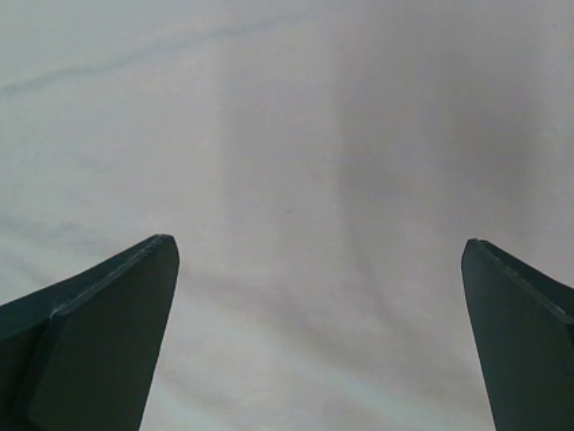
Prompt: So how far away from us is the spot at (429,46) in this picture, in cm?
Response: about 23.0 cm

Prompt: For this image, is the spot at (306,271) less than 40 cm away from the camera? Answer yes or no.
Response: yes

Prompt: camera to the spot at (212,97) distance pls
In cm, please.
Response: about 28.6 cm

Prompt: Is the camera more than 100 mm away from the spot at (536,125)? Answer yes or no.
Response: yes

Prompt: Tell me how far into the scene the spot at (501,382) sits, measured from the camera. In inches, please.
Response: about 4.6 in

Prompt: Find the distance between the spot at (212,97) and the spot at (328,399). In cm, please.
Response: about 16.7 cm

